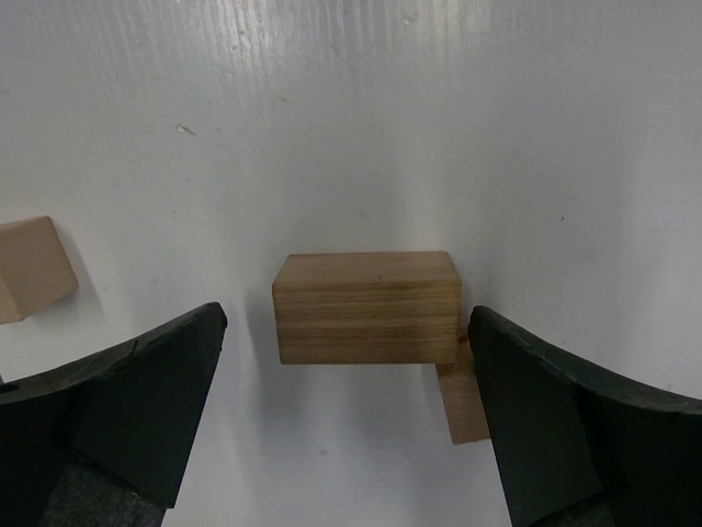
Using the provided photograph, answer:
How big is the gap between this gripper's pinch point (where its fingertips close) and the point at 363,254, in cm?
2.5

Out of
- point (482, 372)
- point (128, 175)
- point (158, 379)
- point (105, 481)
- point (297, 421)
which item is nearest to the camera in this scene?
point (105, 481)

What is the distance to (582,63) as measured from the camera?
137 mm

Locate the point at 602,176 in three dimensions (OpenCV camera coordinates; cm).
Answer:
(8.4, -2.9, 14.9)

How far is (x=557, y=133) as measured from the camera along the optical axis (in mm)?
145

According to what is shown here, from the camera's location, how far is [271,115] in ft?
0.480

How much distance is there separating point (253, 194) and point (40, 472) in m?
0.106

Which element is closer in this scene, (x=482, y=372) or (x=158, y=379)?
(x=158, y=379)

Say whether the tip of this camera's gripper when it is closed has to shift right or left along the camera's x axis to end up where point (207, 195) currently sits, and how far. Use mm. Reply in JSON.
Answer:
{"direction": "left", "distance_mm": 50}

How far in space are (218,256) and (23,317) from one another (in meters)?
0.069

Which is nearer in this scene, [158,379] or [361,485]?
[158,379]

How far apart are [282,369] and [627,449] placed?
0.141 m

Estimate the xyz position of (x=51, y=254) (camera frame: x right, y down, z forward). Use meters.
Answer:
(-0.116, -0.003, 0.160)

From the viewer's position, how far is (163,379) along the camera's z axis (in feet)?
0.352

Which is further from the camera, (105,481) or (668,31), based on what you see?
(668,31)

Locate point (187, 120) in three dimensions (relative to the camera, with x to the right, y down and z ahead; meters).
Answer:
(-0.060, -0.049, 0.148)

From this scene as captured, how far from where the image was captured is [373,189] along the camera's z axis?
15.3 centimetres

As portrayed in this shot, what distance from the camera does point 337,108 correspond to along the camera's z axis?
14.5 cm

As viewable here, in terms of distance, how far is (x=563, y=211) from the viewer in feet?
0.503

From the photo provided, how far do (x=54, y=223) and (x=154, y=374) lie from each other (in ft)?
0.327

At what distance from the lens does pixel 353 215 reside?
0.515 feet

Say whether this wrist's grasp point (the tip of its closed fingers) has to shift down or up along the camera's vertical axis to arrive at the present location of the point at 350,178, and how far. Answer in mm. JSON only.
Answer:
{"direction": "up", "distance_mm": 48}

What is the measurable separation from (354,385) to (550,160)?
4.54 inches

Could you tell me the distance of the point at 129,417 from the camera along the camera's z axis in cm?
9.2

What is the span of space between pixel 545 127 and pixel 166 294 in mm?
154

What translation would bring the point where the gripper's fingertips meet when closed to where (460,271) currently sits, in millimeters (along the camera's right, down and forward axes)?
(43, -14, 13)

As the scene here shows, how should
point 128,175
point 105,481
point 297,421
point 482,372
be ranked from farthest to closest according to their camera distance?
point 297,421 > point 128,175 > point 482,372 > point 105,481
